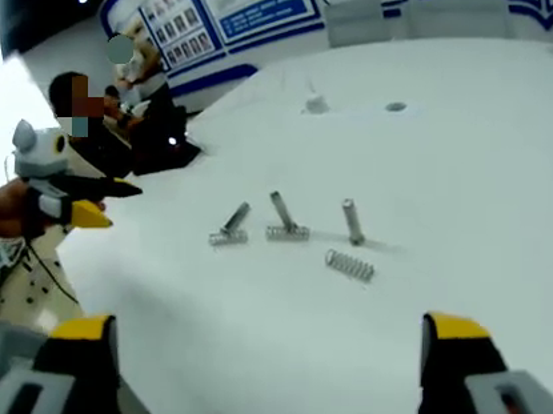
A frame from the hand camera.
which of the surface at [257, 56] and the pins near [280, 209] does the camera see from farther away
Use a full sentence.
Of the surface at [257, 56] and the pins near [280, 209], the more distant from the viewpoint is the surface at [257, 56].

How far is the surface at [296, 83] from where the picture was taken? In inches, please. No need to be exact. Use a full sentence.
From where the picture was taken, the surface at [296, 83] is about 31 in away.

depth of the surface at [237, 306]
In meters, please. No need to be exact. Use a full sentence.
The range from the camera to the surface at [237, 306] is 0.28 m.

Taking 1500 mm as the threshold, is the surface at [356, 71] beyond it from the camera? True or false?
false

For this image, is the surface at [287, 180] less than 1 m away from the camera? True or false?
true

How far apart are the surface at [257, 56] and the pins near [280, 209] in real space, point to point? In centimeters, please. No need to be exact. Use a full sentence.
The estimated distance from the pins near [280, 209] to the surface at [257, 56] is 266 cm.

